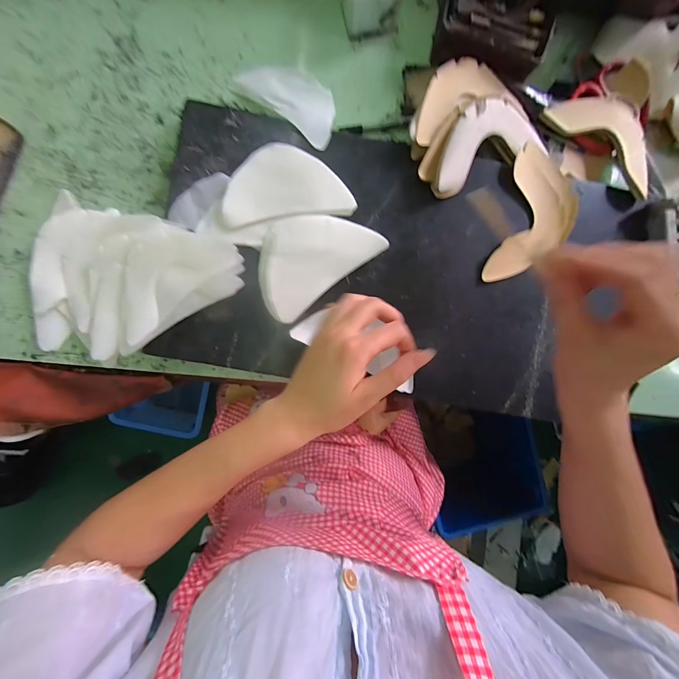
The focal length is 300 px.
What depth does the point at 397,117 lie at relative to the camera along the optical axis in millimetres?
382

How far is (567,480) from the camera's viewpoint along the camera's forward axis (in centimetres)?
29.4

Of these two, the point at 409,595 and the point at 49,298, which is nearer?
the point at 409,595

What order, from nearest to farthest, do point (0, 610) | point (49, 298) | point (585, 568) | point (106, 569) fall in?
1. point (0, 610)
2. point (106, 569)
3. point (585, 568)
4. point (49, 298)

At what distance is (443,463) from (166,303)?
993 mm

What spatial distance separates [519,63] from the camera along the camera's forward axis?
1.176 ft

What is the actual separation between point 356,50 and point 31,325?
532mm

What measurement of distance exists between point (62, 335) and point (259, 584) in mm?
375

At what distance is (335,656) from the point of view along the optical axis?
17.0cm

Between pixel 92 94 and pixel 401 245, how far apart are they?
1.382ft

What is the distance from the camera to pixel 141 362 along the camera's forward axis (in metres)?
0.376

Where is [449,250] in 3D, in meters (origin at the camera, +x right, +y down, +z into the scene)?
(0.133, -0.106, 0.360)

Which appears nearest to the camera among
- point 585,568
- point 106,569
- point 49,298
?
point 106,569

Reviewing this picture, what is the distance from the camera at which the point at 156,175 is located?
0.373m

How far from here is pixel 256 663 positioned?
0.155m

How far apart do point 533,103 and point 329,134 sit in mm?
257

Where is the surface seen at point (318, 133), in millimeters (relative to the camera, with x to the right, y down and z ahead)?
(-24, -243, 354)

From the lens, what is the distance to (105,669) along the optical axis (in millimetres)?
172

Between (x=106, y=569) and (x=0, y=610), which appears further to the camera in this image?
(x=106, y=569)

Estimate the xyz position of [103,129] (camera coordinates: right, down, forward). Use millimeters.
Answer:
(-290, -258, 370)

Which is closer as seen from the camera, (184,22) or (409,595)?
(409,595)

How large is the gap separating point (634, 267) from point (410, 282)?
20.5 cm

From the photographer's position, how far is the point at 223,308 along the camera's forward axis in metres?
0.355
